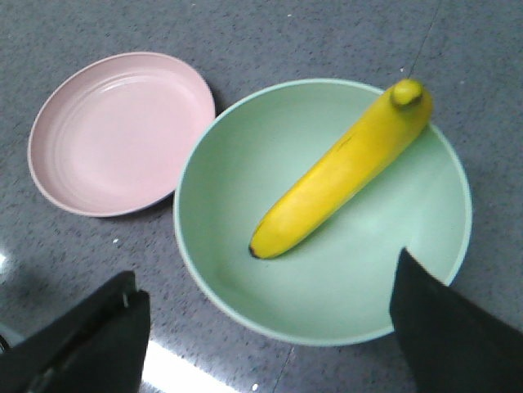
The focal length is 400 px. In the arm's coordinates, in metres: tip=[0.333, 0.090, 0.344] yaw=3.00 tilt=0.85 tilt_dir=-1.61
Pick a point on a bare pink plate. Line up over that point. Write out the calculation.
Bare pink plate: at (117, 131)
Going straight down, the gripper lands at: (306, 362)
Gap right in the image ≈ -0.184 m
Gap up in the image ≈ 0.230 m
Image right, in the arm's axes = (cos(yaw), sin(yaw)) = (cos(3.00), sin(3.00)) = (-0.990, 0.141)
Image up, in the arm's axes = (-sin(yaw), cos(yaw)) = (-0.141, -0.990)
Move = gap right * image right + gap up * image up = -0.184 * (-0.990, 0.141) + 0.230 * (-0.141, -0.990) = (0.150, -0.254) m
New position = tip + move = (0.333, 0.090) + (0.150, -0.254) = (0.483, -0.164) m
Distance to move = sqrt(0.150^2 + (-0.254)^2) = 0.295 m
Lined up before the move (within 0.02 m)? 0.295 >= 0.02, so no
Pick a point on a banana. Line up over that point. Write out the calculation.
Banana: at (396, 118)
Going straight down, the gripper lands at: (306, 362)
Gap right in the image ≈ 0.071 m
Gap up in the image ≈ 0.129 m
Image right, in the arm's axes = (cos(yaw), sin(yaw)) = (cos(3.00), sin(3.00)) = (-0.990, 0.141)
Image up, in the arm's axes = (-sin(yaw), cos(yaw)) = (-0.141, -0.990)
Move = gap right * image right + gap up * image up = 0.071 * (-0.990, 0.141) + 0.129 * (-0.141, -0.990) = (-0.088, -0.118) m
New position = tip + move = (0.333, 0.090) + (-0.088, -0.118) = (0.245, -0.028) m
Distance to move = sqrt((-0.088)^2 + (-0.118)^2) = 0.147 m
Lined up before the move (within 0.02 m)? 0.147 >= 0.02, so no
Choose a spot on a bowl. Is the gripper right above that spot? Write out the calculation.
Bowl: at (322, 295)
Going straight down, the gripper lands at: (306, 362)
Gap right in the image ≈ 0.016 m
Gap up in the image ≈ 0.043 m
Image right, in the arm's axes = (cos(yaw), sin(yaw)) = (cos(3.00), sin(3.00)) = (-0.990, 0.141)
Image up, in the arm's axes = (-sin(yaw), cos(yaw)) = (-0.141, -0.990)
Move = gap right * image right + gap up * image up = 0.016 * (-0.990, 0.141) + 0.043 * (-0.141, -0.990) = (-0.022, -0.040) m
New position = tip + move = (0.333, 0.090) + (-0.022, -0.040) = (0.311, 0.050) m
Distance to move = sqrt((-0.022)^2 + (-0.040)^2) = 0.046 m
Lined up (within 0.02 m)? 0.046 >= 0.02, so no
